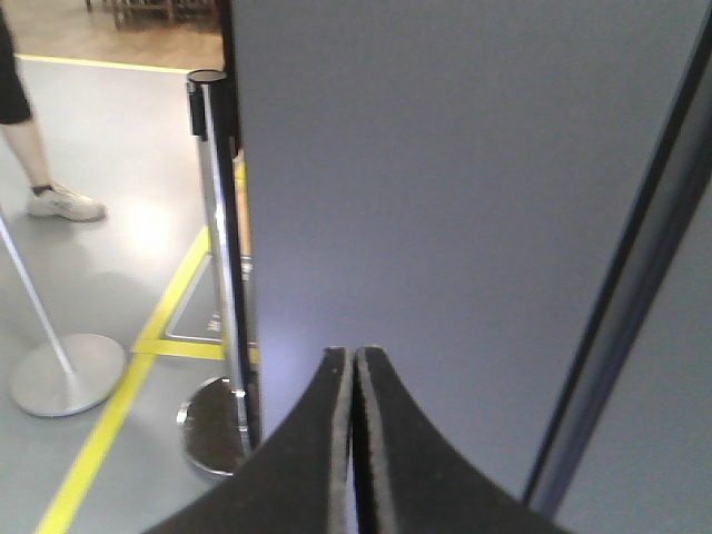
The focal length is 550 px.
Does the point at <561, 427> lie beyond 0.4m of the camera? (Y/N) Y
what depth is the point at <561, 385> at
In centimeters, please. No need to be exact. 66cm
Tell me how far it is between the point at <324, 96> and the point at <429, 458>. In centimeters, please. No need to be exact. 44cm
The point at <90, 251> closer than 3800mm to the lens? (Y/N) Y
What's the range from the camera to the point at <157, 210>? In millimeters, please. 2207mm
